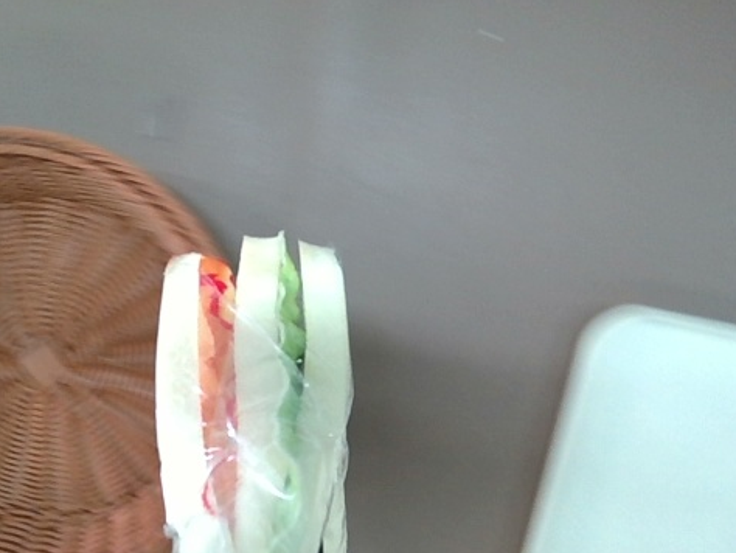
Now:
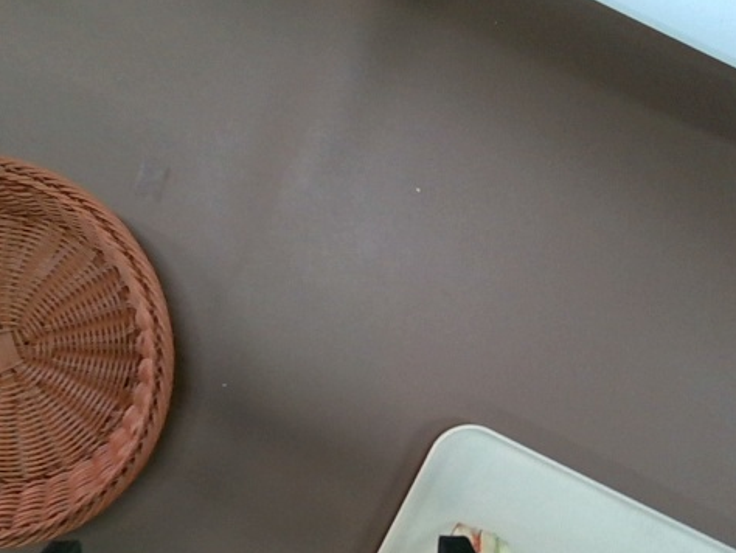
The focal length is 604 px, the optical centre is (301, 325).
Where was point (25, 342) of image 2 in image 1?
[68, 347]
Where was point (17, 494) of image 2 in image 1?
[108, 523]
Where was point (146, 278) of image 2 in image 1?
[187, 228]
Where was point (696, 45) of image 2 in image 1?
out of view
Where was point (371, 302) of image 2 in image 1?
[466, 190]
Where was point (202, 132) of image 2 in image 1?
[204, 36]
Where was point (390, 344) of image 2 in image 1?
[501, 235]
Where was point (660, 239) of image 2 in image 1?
out of view
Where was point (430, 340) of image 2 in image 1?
[551, 218]
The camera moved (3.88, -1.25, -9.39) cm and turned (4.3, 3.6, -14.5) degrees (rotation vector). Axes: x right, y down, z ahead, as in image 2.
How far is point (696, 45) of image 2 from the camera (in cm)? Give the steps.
In image 1: out of view, so can't triangulate
Depth by eye ~ 47.2 cm
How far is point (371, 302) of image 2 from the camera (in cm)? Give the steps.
In image 1: (466, 190)
Lens distortion: small
Without the rotation = (466, 190) rotated by (-4.3, -3.6, 14.5) degrees = (447, 278)
Parallax in x = 447 - 371 = 76 px
Pixels from centre = 447 - 301 = 146 px
Depth = (focal length * move right - pixels from centre * move ahead) / parallax = (604 * 3.88 - 146 * (-9.39)) / 76 = (2343.52 - (-1370.94)) / 76 = 3714.46 / 76 = 48.9 cm
